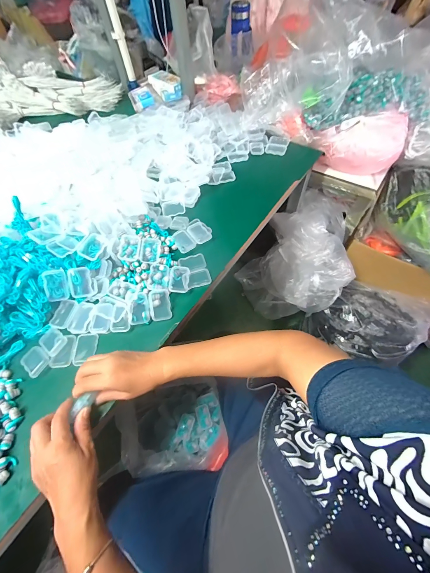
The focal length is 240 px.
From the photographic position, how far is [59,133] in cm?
65.3

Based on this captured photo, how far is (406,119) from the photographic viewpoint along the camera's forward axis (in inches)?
26.41

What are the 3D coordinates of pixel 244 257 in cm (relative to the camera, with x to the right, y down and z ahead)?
(14.4, -14.2, 121.3)

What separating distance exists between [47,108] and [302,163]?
2.874ft

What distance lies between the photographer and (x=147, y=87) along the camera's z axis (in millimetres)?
825

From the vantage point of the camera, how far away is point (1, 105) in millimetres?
831

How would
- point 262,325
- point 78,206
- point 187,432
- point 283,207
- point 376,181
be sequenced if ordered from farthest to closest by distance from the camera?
1. point 262,325
2. point 283,207
3. point 376,181
4. point 187,432
5. point 78,206

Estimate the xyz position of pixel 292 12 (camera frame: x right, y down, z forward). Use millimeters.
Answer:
(193, -682, 611)

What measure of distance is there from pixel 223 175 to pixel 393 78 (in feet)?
1.721

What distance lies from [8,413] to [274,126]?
2.864 ft

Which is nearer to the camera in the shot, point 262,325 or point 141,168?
point 141,168

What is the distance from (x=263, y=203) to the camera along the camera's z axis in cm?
76.2

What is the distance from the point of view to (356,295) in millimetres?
916

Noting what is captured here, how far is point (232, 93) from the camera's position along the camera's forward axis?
77.4 cm

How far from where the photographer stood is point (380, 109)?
0.650 metres

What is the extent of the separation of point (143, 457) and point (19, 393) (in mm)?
308

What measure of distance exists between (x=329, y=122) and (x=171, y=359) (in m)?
0.759

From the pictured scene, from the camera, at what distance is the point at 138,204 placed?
0.539 metres

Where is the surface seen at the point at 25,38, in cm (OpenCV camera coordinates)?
(-102.1, -133.5, 131.1)

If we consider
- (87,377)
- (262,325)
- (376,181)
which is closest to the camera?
(87,377)

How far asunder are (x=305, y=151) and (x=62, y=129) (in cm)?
67.1

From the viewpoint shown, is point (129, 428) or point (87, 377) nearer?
point (87, 377)

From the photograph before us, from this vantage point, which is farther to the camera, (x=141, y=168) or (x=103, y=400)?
(x=141, y=168)
